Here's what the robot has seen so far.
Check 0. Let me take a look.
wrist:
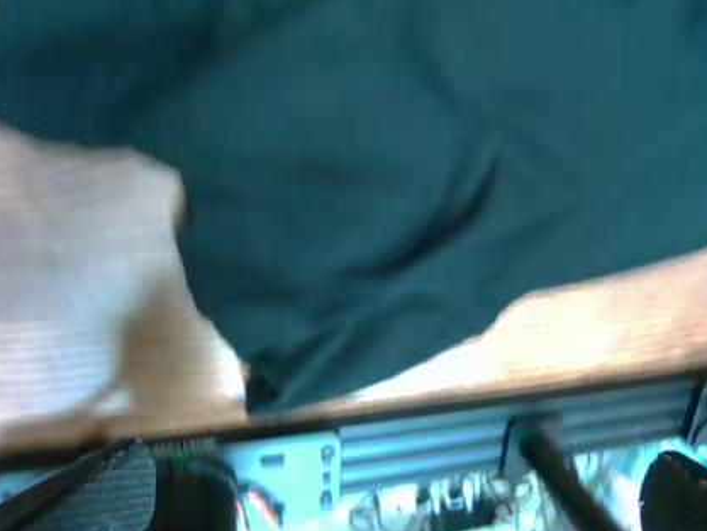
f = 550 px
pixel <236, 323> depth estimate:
33.7 centimetres
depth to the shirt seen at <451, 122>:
32.4 centimetres
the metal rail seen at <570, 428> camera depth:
42.2 centimetres
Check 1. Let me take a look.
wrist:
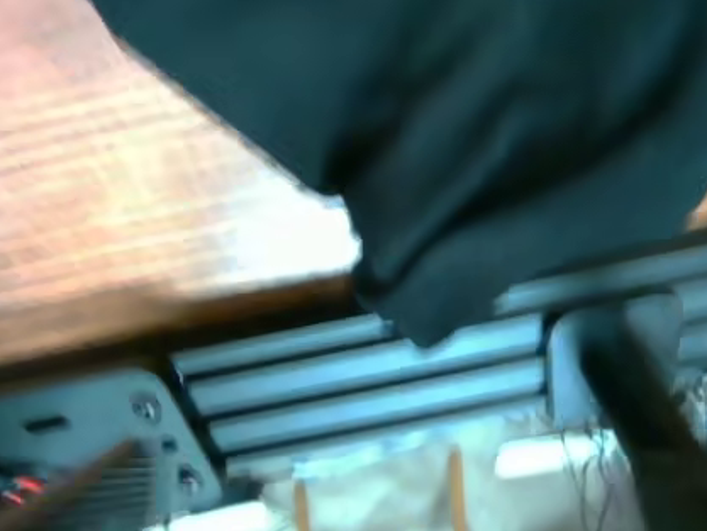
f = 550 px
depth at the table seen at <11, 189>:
18.1 centimetres
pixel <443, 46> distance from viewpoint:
15.8 centimetres
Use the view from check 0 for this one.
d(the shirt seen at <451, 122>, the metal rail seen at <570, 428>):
26.2 centimetres
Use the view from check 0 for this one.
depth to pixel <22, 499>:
7.2 centimetres
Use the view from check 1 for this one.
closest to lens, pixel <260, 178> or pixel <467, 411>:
pixel <260, 178>
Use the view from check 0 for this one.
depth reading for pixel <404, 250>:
35.0 centimetres
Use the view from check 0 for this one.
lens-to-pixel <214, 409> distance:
36.4 centimetres
